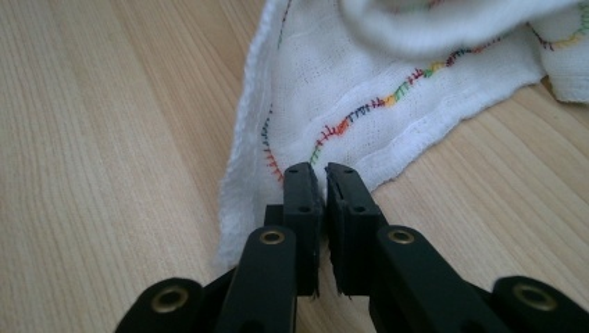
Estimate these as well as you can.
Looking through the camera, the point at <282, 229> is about 7.0 centimetres away.
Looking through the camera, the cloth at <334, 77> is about 13.6 centimetres away.
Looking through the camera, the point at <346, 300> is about 10.2 centimetres away.
